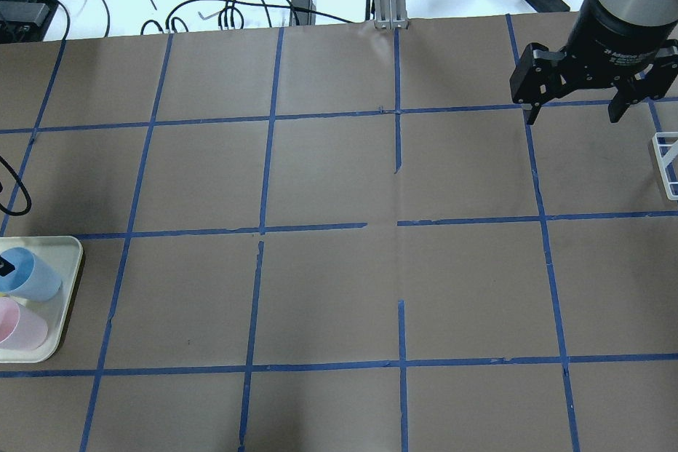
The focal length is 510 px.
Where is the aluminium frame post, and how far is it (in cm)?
(390, 6), 101.0 cm
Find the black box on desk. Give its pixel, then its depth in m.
(10, 20), 1.221 m
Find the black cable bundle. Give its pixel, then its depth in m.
(235, 1), 1.192 m
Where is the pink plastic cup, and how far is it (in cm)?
(1, 322), 80.3 cm
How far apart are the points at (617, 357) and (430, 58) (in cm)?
65.9
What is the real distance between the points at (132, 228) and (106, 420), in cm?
32.4
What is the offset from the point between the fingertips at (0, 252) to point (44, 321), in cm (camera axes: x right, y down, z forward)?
6.1, 11.1, 1.2
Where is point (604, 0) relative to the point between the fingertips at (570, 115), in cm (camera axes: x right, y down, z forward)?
-3.4, -5.1, -16.8
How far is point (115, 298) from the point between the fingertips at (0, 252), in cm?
18.1
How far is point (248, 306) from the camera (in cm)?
83.6
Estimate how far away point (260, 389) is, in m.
0.78
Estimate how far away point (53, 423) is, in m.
0.77
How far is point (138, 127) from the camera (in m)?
1.00
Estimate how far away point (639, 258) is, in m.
0.83
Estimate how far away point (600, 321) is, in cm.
79.7
